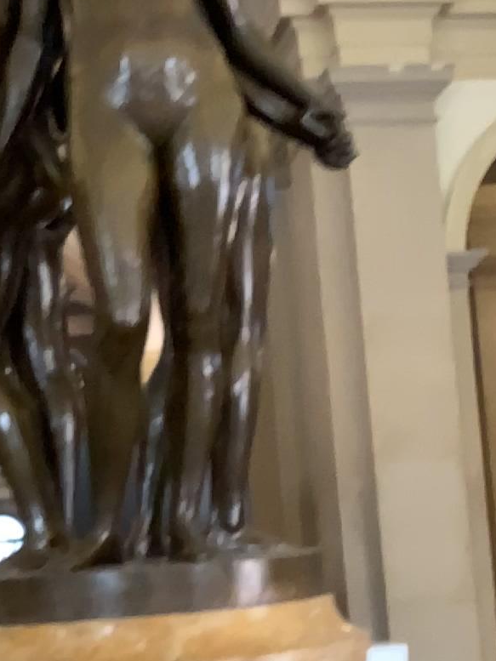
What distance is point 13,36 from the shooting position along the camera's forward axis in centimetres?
171

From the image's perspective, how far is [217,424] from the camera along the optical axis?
5.52 ft

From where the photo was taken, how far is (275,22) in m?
1.77

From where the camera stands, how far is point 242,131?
5.41ft

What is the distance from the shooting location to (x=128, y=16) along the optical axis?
159 centimetres

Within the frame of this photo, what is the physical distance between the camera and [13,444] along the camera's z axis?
5.62 feet

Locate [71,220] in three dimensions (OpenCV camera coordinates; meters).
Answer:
(-0.20, -0.12, 1.56)

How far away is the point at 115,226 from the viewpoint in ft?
5.01

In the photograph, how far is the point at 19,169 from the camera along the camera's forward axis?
1.72 m

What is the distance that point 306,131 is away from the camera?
1747 millimetres
